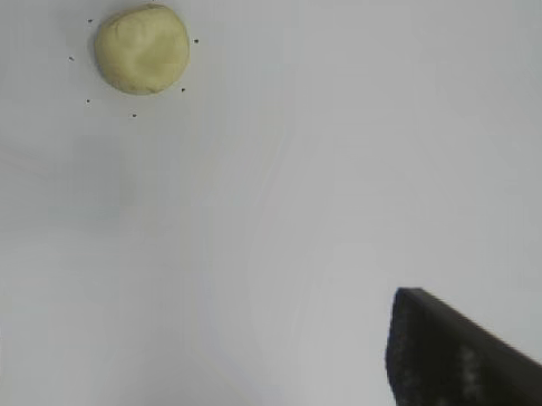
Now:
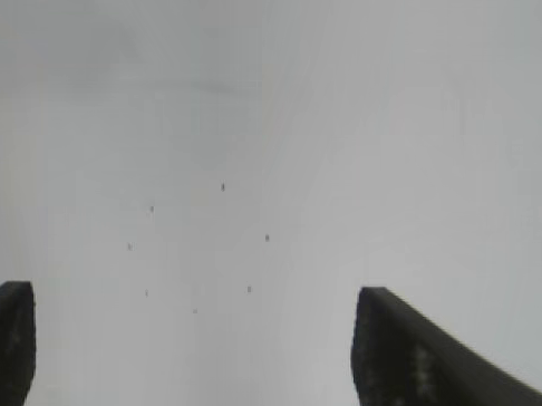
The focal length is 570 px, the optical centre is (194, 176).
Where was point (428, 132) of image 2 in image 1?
[365, 68]
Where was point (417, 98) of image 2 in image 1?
[352, 34]
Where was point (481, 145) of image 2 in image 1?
[420, 82]
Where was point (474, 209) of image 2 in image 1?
[416, 148]
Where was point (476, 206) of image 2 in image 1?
[418, 145]
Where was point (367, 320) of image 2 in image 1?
on the gripper
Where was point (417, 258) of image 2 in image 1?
[358, 200]
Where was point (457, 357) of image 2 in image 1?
on the gripper
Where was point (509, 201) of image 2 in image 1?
[451, 139]
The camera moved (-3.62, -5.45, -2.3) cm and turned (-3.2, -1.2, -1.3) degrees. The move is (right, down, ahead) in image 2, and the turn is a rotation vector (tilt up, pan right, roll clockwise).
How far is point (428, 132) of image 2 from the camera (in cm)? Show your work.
Match in image 1: (365, 68)
Lens distortion: small
Corrected for the turn = (365, 68) rotated by (3.2, 1.2, 1.3) degrees = (383, 38)
Disparity in y = 38 − 132 = -94 px
Pixels from centre = 38 − 176 = -138 px
Depth = (focal length × move down − pixels from centre × move ahead) ÷ disparity = (570 × (-5.45) − (-138) × (-2.3)) ÷ (-94) = (-3106.5 − 317.4) ÷ (-94) = -3423.9 ÷ (-94) = 36.4 cm
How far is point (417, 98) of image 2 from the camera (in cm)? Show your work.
Match in image 1: (352, 34)
Lens distortion: small
Corrected for the turn = (352, 34) rotated by (3.2, 1.2, 1.3) degrees = (371, 3)
Disparity in y = 3 − 98 = -95 px
Pixels from centre = 3 − 176 = -173 px
Depth = (focal length × move down − pixels from centre × move ahead) ÷ disparity = (570 × (-5.45) − (-173) × (-2.3)) ÷ (-95) = (-3106.5 − 397.9) ÷ (-95) = -3504.4 ÷ (-95) = 36.9 cm
